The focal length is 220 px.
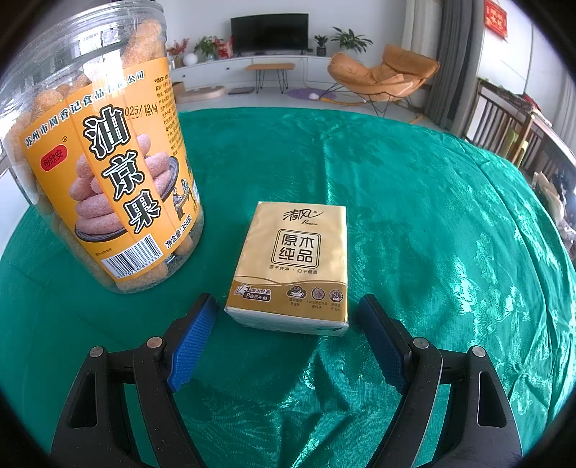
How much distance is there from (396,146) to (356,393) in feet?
0.86

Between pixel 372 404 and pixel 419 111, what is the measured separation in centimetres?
248.9

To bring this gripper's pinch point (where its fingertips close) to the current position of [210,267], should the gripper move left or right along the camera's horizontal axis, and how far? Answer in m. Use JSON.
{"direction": "left", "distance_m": 0.048}

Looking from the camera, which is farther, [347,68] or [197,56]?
[197,56]

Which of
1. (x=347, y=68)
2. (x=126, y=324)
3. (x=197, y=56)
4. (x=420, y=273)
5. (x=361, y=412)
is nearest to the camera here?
(x=361, y=412)

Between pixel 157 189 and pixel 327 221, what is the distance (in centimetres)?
8.7

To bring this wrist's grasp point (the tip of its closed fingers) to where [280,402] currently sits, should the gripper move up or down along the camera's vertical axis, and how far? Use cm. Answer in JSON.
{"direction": "down", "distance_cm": 4.3}

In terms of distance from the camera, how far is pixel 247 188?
180 millimetres

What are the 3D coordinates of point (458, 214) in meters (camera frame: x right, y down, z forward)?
(0.165, -0.024, 0.164)

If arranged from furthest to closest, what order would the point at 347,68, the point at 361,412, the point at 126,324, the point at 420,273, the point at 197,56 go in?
the point at 197,56 > the point at 347,68 > the point at 420,273 > the point at 126,324 > the point at 361,412

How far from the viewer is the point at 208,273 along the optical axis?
5.18 inches

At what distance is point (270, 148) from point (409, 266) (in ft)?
0.57

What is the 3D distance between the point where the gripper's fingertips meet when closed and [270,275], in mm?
37

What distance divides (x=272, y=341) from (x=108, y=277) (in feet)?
0.33

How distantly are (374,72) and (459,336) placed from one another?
2017 mm

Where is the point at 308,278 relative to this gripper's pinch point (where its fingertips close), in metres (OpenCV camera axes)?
(0.009, -0.019, -0.032)

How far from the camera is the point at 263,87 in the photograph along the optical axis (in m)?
2.01

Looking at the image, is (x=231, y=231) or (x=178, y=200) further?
(x=231, y=231)

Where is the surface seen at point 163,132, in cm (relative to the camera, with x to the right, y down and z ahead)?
(-5.6, -4.9, 8.3)

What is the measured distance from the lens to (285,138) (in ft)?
0.77

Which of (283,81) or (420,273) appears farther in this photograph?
(283,81)

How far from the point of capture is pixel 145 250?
0.321 feet

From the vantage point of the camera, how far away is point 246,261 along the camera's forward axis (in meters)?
0.10

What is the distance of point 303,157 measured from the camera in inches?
8.23

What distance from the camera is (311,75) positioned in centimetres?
184.0

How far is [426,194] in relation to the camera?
17.9 centimetres

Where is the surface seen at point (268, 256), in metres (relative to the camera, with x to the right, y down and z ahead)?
(-0.008, 0.008, 0.106)
